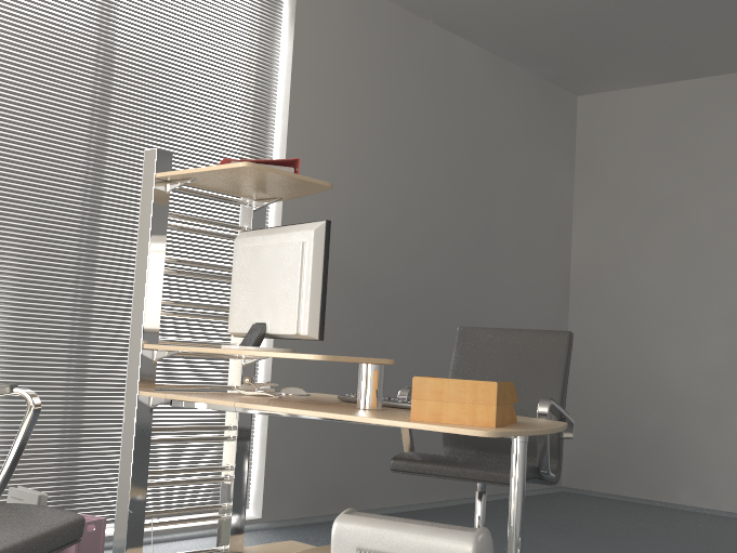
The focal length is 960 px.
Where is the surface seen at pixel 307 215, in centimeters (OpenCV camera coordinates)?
(-32, -32, 511)

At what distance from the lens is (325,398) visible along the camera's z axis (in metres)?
3.48

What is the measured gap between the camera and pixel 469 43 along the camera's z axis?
6.31 m

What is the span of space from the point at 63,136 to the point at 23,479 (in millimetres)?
1446

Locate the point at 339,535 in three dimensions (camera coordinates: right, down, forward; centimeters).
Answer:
(-8, 74, 274)

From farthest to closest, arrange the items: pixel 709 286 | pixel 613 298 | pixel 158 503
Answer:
pixel 613 298 > pixel 709 286 > pixel 158 503

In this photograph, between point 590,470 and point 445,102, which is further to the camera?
point 590,470

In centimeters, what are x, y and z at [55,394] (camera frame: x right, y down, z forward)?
(-132, 50, 400)

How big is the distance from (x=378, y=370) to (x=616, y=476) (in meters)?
4.51

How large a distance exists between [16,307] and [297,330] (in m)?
1.52

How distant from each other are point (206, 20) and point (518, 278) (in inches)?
121

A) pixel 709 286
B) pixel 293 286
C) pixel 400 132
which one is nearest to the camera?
pixel 293 286

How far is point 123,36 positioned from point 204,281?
1206mm

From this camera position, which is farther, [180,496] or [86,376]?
[180,496]

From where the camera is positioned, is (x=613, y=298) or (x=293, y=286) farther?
(x=613, y=298)

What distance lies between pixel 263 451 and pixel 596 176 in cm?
368

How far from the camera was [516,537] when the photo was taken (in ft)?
8.72

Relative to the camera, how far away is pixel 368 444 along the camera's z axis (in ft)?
18.0

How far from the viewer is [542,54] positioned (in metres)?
6.50

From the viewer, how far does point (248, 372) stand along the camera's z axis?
3.60 m

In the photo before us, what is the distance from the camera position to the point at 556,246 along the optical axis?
23.5 feet

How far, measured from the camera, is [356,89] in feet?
17.8

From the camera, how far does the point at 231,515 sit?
3536mm
